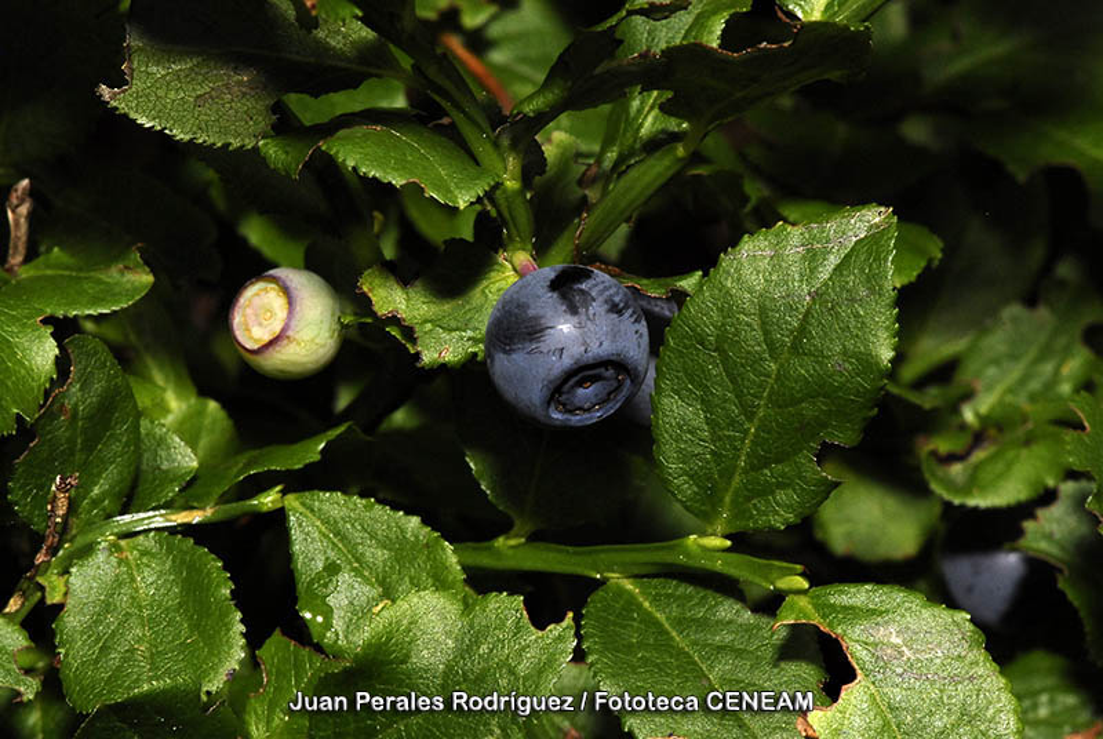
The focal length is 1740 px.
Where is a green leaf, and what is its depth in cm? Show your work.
Pixel: (775, 370)
Opposite edges: (698, 516), (866, 207)
Apparent span = √((866 − 698)² + (516 − 207)²) = 352 px
True span ≈ 1.7 cm
Depth = focal length × true span ÷ apparent span = 1740 × 1.7 ÷ 352 = 8.4 cm
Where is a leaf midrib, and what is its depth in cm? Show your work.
Pixel: (776, 370)
Opposite edges: (710, 524), (881, 218)
Apparent span = √((881 − 710)² + (524 − 218)²) = 351 px
True span ≈ 1.7 cm
Depth = focal length × true span ÷ apparent span = 1740 × 1.7 ÷ 351 = 8.4 cm
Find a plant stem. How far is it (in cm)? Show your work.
Pixel: (633, 561)
Opposite edges: (454, 548), (801, 570)
Apparent span = √((801 − 454)² + (570 − 548)²) = 348 px
True span ≈ 1.7 cm
Depth = focal length × true span ÷ apparent span = 1740 × 1.7 ÷ 348 = 8.5 cm
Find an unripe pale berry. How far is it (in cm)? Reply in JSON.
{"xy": [286, 323], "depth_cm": 8.9}
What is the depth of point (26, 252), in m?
0.096
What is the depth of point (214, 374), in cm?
10.4
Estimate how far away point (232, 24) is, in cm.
8.0
